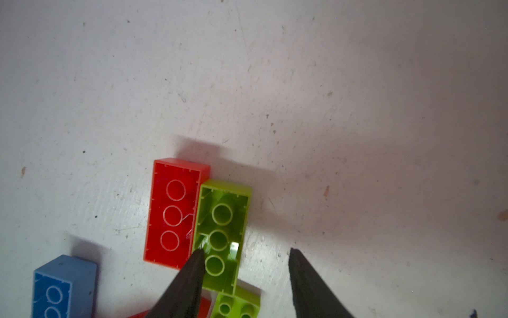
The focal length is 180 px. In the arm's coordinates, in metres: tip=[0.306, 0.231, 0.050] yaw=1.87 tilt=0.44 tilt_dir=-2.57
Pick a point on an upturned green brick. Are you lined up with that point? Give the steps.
Upturned green brick: at (222, 234)
Going straight down, the gripper lands at: (245, 241)
Offset right in the image ≈ -0.016 m
Offset up in the image ≈ 0.002 m
Image right, in the arm's axes = (cos(yaw), sin(yaw)) = (cos(1.87), sin(1.87)) = (-0.295, 0.956)
Image up, in the arm's axes = (-sin(yaw), cos(yaw)) = (-0.956, -0.295)
Move = offset right × image right + offset up × image up = -0.016 × (-0.295, 0.956) + 0.002 × (-0.956, -0.295) = (0.003, -0.016) m
Goal = tip + move = (0.306, 0.231) + (0.003, -0.016) = (0.309, 0.215) m
Length of the move = √(0.003² + (-0.016)²) = 0.016 m
Lined up (within 0.02 m)? 0.016 < 0.02, so yes
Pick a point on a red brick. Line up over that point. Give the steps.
Red brick: at (173, 212)
Going straight down, the gripper lands at: (245, 241)
Offset right in the image ≈ -0.049 m
Offset up in the image ≈ 0.015 m
Image right, in the arm's axes = (cos(yaw), sin(yaw)) = (cos(1.87), sin(1.87)) = (-0.295, 0.956)
Image up, in the arm's axes = (-sin(yaw), cos(yaw)) = (-0.956, -0.295)
Move = offset right × image right + offset up × image up = -0.049 × (-0.295, 0.956) + 0.015 × (-0.956, -0.295) = (0.000, -0.051) m
Goal = tip + move = (0.306, 0.231) + (0.000, -0.051) = (0.306, 0.180) m
Length of the move = √(0.000² + (-0.051)²) = 0.051 m
Lined up already (within 0.02 m)? 0.051 ≥ 0.02, so no
